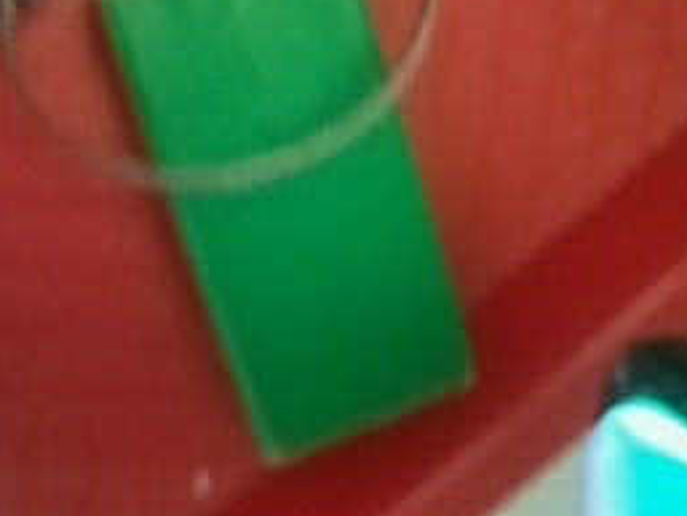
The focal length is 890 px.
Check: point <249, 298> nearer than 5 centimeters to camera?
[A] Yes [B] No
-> B
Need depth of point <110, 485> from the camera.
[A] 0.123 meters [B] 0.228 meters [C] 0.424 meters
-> A
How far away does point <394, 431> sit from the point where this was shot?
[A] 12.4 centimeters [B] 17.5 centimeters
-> A
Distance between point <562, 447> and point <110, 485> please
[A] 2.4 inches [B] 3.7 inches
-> A
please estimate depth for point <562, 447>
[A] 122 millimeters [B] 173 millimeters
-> A
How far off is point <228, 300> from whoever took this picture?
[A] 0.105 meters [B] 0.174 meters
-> A
